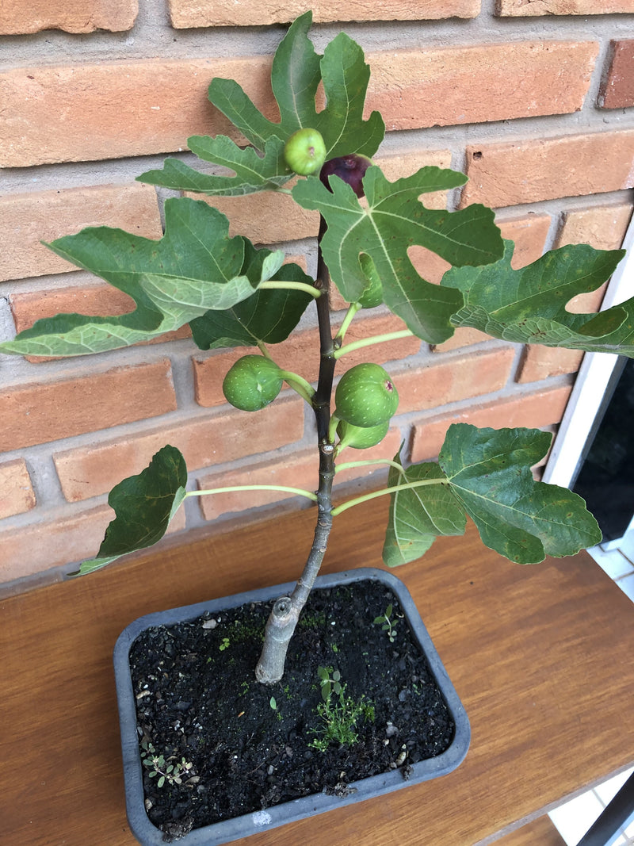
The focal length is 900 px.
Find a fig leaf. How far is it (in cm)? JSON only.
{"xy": [394, 242], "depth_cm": 52.2}
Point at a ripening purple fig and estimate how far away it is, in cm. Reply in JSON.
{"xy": [347, 171], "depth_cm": 57.1}
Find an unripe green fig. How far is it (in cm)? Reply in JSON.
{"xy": [366, 396], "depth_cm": 60.7}
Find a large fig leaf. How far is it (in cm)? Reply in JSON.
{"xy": [292, 116], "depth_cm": 65.6}
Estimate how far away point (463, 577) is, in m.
0.963
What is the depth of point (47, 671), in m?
0.849
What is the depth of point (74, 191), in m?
0.718
